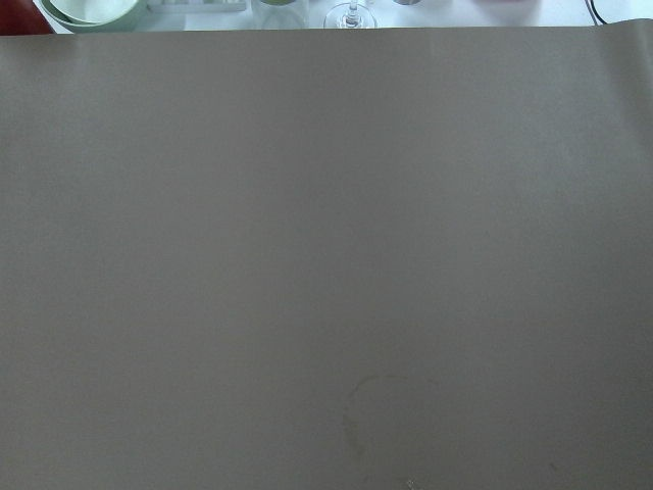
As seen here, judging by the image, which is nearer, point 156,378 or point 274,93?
point 156,378

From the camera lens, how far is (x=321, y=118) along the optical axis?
0.490 m

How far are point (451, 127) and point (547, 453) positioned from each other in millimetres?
322

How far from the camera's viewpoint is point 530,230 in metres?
0.466

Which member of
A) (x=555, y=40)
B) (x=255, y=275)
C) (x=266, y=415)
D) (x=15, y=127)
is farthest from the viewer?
(x=555, y=40)

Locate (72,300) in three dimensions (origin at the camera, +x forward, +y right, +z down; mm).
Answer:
(431, -231, 48)

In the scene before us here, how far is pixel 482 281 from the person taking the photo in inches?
17.76

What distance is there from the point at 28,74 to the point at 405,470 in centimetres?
53.6

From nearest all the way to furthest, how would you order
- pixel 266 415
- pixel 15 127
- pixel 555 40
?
1. pixel 266 415
2. pixel 15 127
3. pixel 555 40

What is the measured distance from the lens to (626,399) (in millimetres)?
427

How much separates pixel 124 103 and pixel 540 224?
43.6 centimetres

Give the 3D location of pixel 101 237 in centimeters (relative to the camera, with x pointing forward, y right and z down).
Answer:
(44.8, -21.3, -1.0)

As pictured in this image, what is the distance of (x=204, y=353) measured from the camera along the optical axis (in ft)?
1.390

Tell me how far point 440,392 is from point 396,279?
0.108 meters

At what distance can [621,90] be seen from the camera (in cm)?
51.2

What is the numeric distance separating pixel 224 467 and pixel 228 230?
0.209m

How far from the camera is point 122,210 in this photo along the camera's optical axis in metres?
0.456

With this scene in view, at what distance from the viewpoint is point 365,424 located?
0.414 meters

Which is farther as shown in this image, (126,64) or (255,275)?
(126,64)

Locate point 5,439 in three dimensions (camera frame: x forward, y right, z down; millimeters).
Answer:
(399, -272, 162)

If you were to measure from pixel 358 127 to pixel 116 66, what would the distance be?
0.261 meters

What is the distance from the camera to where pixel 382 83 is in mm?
504

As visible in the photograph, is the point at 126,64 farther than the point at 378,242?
Yes
